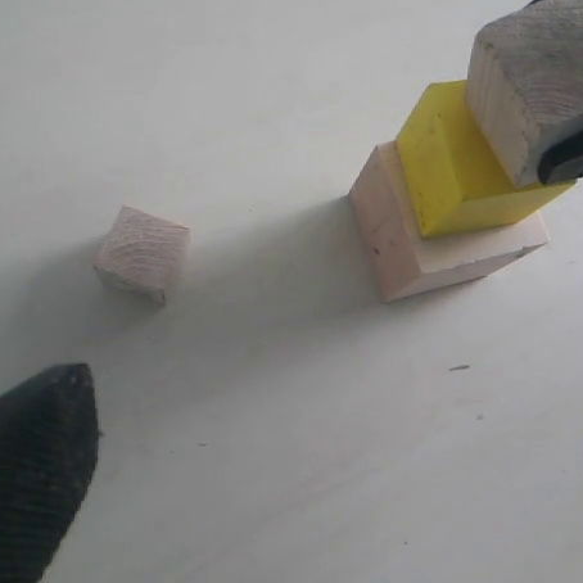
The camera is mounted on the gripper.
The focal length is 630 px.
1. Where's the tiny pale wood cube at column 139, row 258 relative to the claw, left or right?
left
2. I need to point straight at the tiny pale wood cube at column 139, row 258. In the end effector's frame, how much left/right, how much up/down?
11.4 centimeters to the left / 5.5 centimeters down
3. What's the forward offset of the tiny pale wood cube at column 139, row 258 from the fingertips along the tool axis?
21.8 centimeters
